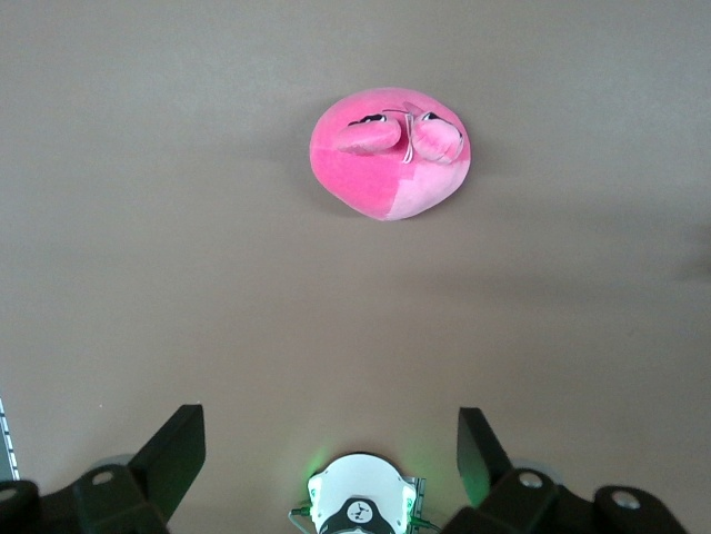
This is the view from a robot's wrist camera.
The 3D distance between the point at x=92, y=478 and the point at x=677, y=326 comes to 70.8 cm.
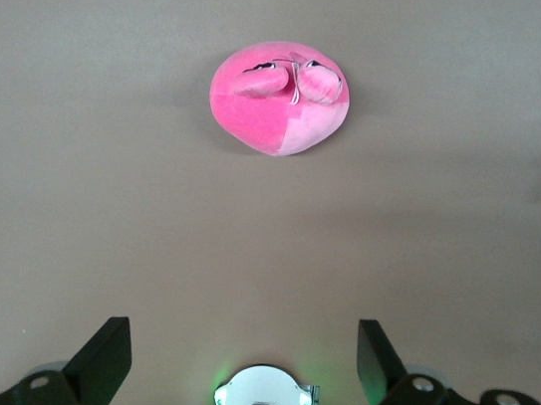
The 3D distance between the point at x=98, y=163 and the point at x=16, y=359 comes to 43.7 cm.
